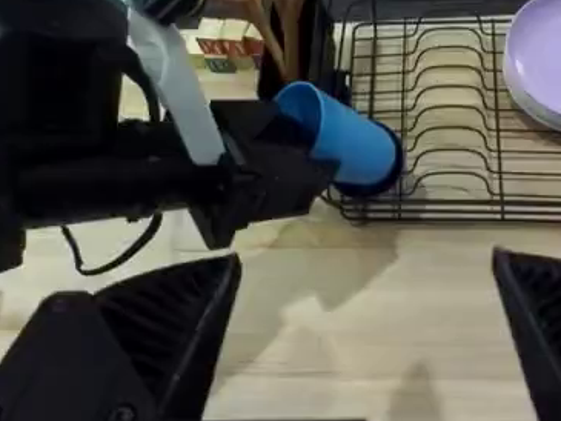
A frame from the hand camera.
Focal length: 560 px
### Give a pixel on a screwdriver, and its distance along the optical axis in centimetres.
I'd need a view that shows the screwdriver, and this one doesn't.

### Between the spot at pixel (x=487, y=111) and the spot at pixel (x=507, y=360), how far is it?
Approximately 28.7 centimetres.

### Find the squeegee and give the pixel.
I don't see the squeegee anywhere in the frame.

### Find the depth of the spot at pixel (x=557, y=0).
The camera is 59.4 centimetres from the spot at pixel (x=557, y=0).

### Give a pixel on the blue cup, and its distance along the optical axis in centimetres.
(x=340, y=137), 44.2 centimetres

